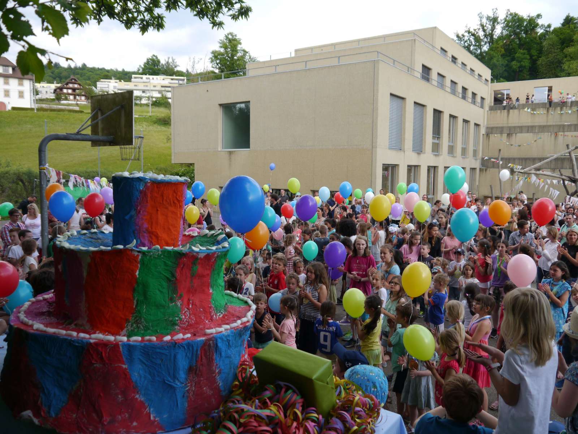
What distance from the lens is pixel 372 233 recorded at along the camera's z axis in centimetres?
928

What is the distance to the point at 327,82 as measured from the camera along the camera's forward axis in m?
18.3

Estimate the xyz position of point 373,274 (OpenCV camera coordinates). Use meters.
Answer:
(1.21, 0.83, 6.12)

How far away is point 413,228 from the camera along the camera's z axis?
10.4 meters

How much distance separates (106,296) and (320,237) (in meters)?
6.39

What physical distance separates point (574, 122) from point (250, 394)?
3271cm

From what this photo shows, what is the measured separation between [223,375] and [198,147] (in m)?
21.0

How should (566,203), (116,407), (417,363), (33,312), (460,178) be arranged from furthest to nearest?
(566,203), (460,178), (417,363), (33,312), (116,407)

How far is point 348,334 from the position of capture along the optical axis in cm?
670

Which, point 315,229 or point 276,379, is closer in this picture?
point 276,379

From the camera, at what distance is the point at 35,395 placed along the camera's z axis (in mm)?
2807

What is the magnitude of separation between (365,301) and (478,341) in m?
1.26

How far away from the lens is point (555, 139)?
2894 centimetres

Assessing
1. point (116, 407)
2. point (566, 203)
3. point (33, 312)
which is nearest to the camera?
point (116, 407)

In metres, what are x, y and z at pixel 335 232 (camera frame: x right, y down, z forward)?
(0.96, 0.31, 8.88)

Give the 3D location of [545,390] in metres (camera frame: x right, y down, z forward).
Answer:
(1.55, 1.05, 2.58)

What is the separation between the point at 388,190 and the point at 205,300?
1696 cm

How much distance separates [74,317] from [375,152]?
15559 mm

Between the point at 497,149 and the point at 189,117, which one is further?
the point at 497,149

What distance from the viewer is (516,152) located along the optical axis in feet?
98.9

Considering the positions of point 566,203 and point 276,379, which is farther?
point 566,203

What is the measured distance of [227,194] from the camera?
4.72 m

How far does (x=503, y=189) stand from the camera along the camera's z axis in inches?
1155
